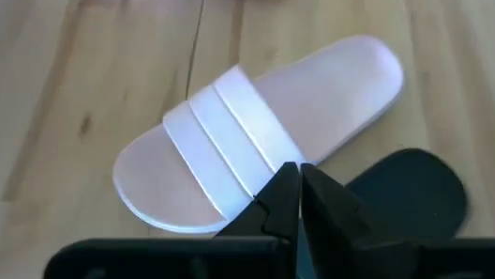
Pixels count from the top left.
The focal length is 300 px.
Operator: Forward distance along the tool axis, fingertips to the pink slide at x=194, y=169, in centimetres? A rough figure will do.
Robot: Around 10 centimetres to go.
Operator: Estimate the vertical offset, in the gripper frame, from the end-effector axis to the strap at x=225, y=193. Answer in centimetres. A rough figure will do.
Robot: Move 6 centimetres down.
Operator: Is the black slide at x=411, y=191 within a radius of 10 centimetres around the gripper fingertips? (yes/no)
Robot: no
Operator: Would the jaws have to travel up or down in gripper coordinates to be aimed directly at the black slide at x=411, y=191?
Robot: Shift down.
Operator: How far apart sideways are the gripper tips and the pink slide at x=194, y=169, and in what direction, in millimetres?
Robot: 66 millimetres left or so.
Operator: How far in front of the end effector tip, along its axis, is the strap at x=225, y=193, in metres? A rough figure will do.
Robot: Around 0.09 metres to go.
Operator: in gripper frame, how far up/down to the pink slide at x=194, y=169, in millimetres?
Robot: Move the gripper 52 millimetres down.
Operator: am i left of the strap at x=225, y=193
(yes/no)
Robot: no
